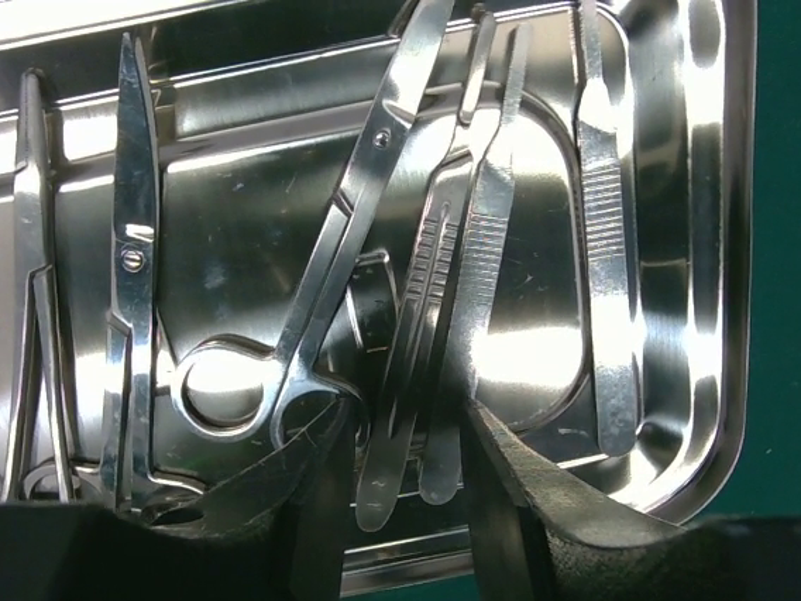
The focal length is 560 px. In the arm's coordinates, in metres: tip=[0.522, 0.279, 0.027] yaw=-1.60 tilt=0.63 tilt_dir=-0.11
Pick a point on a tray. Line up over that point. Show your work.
Tray: pixel (264, 85)
Where the gripper would land: (406, 410)
Error right in the picture ~ -0.032 m
Error up in the picture ~ 0.081 m
Picture right, in the arm's axes = (cos(yaw), sin(yaw)) = (cos(-1.60), sin(-1.60)) = (-0.029, -1.000)
Picture up, in the arm's axes = (-sin(yaw), cos(yaw)) = (1.000, -0.029)
Move = error right * picture right + error up * picture up = -0.032 * (-0.029, -1.000) + 0.081 * (1.000, -0.029) = (0.082, 0.030) m
New position = tip + move = (0.522, 0.279) + (0.082, 0.030) = (0.604, 0.309) m
Length of the move = sqrt(0.082**2 + 0.030**2) = 0.087 m
Lined up already (within 0.02 m)? 0.087 >= 0.02, so no
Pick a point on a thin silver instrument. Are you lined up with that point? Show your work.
Thin silver instrument: pixel (595, 120)
Where the gripper would land: (406, 410)
Error right in the picture ~ 0.046 m
Error up in the picture ~ 0.073 m
Picture right, in the arm's axes = (cos(yaw), sin(yaw)) = (cos(-1.60), sin(-1.60)) = (-0.029, -1.000)
Picture up, in the arm's axes = (-sin(yaw), cos(yaw)) = (1.000, -0.029)
Move = error right * picture right + error up * picture up = 0.046 * (-0.029, -1.000) + 0.073 * (1.000, -0.029) = (0.072, -0.048) m
New position = tip + move = (0.522, 0.279) + (0.072, -0.048) = (0.594, 0.231) m
Length of the move = sqrt(0.072**2 + (-0.048)**2) = 0.087 m
Lined up (within 0.02 m)? 0.087 >= 0.02, so no
